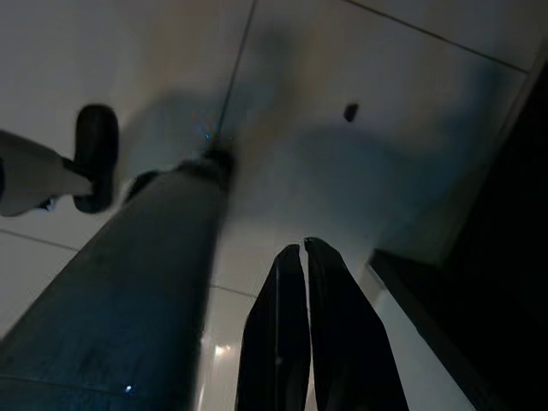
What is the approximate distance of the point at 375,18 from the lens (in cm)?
54.7

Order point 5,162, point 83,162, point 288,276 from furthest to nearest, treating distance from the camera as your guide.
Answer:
point 83,162 > point 5,162 > point 288,276

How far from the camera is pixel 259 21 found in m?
0.547

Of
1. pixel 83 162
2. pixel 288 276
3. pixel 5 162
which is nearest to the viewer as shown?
pixel 288 276

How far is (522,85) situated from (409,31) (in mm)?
218

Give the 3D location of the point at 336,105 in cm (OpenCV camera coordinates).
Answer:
(10.3, -16.0, 57.8)

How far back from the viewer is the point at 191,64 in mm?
558

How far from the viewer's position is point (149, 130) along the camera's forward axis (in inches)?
22.77

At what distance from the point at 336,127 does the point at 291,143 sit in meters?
0.080

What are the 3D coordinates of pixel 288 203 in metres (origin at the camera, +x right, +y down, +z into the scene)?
(0.025, 0.002, 0.618)

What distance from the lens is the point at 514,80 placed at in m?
0.582

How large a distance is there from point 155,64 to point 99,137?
0.147 metres

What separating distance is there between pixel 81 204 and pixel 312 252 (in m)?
0.547

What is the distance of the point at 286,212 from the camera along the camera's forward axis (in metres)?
0.619

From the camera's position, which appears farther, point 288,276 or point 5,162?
point 5,162

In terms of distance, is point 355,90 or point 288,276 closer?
point 288,276

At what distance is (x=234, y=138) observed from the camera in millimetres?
585

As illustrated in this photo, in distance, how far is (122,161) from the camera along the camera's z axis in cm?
58.6

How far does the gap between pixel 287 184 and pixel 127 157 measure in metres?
0.276

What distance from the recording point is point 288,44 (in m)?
0.556

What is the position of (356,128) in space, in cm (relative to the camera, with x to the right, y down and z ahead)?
(13.8, -12.4, 58.8)

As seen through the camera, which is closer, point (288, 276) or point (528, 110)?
point (288, 276)

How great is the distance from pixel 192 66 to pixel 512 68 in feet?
1.738
